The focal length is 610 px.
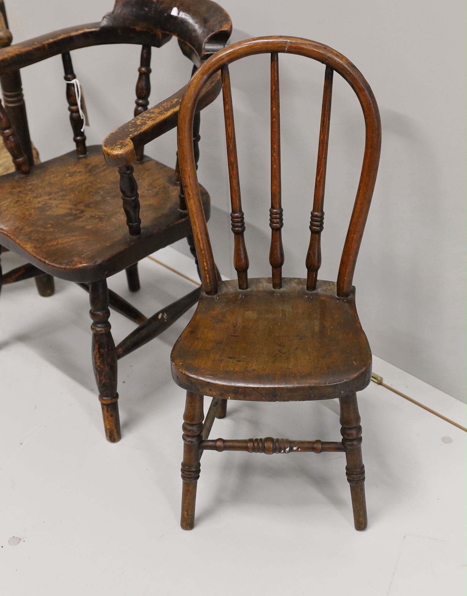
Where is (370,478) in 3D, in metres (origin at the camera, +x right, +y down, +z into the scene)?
(0.33, 0.43, 1.45)

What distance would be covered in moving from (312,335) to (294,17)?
78cm

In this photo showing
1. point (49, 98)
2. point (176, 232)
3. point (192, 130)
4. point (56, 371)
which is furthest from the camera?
point (49, 98)

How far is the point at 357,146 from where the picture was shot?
148cm

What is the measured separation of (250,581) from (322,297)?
61 cm

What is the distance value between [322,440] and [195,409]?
0.45 m

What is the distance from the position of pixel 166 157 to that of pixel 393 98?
0.91 m

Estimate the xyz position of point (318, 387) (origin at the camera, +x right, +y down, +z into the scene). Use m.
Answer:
(0.15, 0.16, 1.09)

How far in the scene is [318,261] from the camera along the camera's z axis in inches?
51.2

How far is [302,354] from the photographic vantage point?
1.15 metres

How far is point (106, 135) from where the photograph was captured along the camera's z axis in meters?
2.23

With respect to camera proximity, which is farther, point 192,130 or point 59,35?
point 59,35

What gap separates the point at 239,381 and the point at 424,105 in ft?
2.42

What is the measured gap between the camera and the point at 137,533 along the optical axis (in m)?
1.34

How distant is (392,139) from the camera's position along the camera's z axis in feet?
4.64

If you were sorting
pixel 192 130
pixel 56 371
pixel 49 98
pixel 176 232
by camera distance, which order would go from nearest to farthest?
pixel 192 130
pixel 176 232
pixel 56 371
pixel 49 98

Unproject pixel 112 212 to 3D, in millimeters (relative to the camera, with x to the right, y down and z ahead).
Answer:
(-292, -207, 1475)

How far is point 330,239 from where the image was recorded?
1.68 metres

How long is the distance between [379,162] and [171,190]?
0.52 metres

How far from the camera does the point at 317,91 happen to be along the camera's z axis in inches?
58.4

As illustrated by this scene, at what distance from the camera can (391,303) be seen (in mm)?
1641

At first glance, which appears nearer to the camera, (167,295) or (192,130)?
(192,130)

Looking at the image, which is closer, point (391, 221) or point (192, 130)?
point (192, 130)
